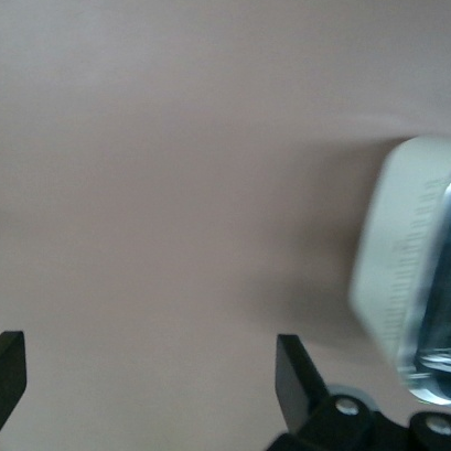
Which way should I jog the tool to line it up with the toaster located at x=443, y=275, left or right? Use a full sentence. Relative to the end effector, the toaster located at x=443, y=275 falls on the right.
Camera distance of the toaster located at x=443, y=275? No need to be exact. Use a full sentence. The distance from the camera to the toaster located at x=443, y=275 comes out to 15 inches.
